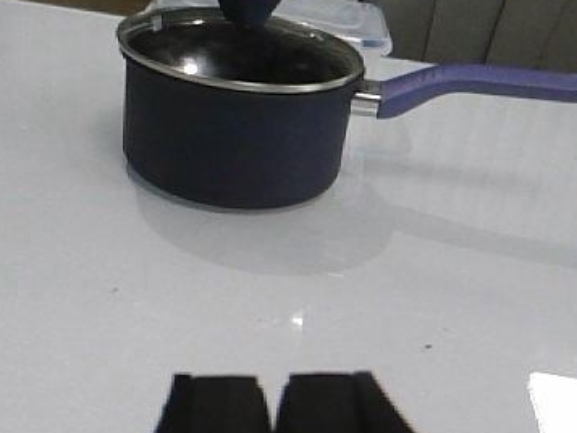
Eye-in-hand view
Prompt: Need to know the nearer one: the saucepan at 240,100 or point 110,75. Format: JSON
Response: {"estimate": "saucepan at 240,100"}

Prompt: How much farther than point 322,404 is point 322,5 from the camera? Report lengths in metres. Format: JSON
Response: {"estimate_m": 0.669}

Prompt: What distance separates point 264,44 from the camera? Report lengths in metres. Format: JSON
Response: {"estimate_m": 0.580}

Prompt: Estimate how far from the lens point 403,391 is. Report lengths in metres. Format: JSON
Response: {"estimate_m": 0.412}

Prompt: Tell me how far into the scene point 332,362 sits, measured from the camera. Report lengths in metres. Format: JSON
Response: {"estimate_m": 0.425}

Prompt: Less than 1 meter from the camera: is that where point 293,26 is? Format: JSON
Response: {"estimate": true}

